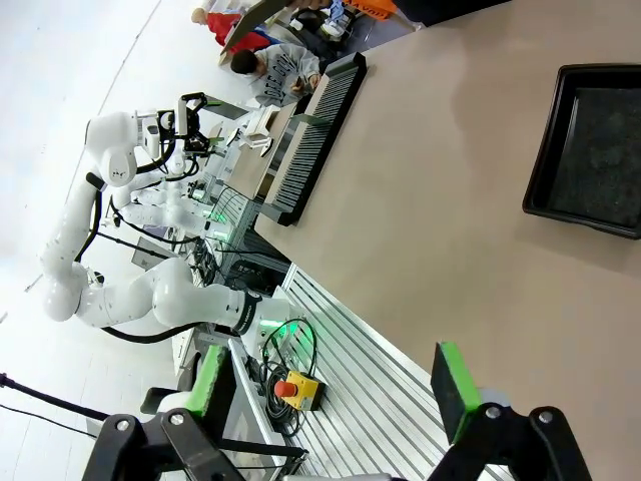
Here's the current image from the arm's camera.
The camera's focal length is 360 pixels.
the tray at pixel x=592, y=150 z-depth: 28.2 centimetres
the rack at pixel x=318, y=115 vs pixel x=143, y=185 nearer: the rack at pixel x=318, y=115
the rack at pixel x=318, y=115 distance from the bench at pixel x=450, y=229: 63.4 centimetres
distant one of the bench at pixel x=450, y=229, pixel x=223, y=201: pixel x=223, y=201
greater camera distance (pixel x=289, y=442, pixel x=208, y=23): pixel x=208, y=23
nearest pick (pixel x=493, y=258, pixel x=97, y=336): pixel x=493, y=258
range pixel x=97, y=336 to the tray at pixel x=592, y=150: 477.2 centimetres
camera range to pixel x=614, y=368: 21.6 centimetres
